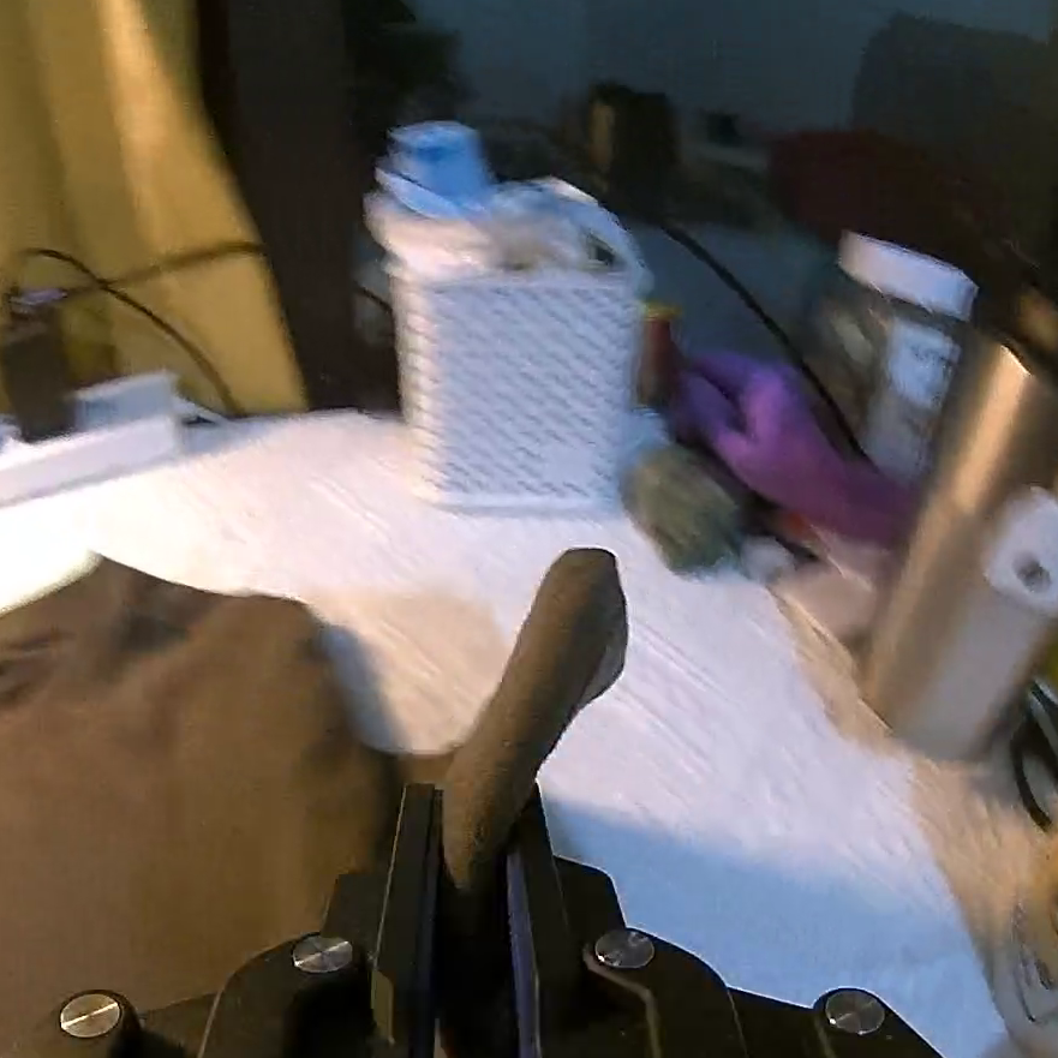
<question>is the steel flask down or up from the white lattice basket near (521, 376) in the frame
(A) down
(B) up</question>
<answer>(A)</answer>
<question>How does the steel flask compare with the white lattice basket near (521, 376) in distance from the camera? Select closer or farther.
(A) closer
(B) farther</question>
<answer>(A)</answer>
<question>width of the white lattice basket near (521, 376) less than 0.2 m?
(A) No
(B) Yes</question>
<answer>(B)</answer>
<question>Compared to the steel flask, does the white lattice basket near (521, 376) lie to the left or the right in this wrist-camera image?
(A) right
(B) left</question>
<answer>(B)</answer>
